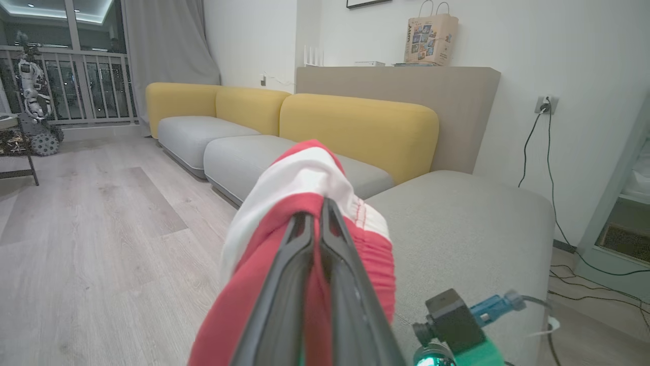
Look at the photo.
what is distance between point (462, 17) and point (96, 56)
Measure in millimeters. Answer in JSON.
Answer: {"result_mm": 3898}
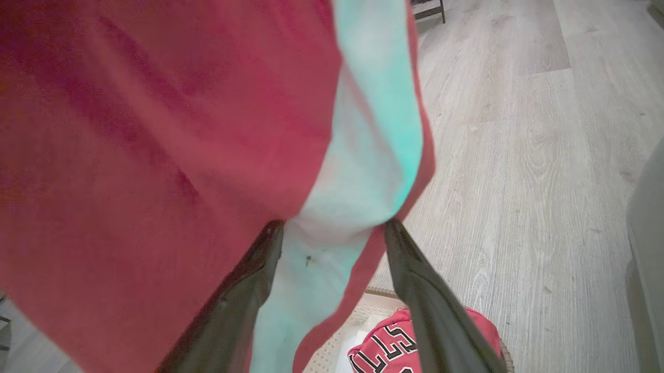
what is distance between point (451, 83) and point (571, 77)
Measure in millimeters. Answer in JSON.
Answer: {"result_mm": 442}
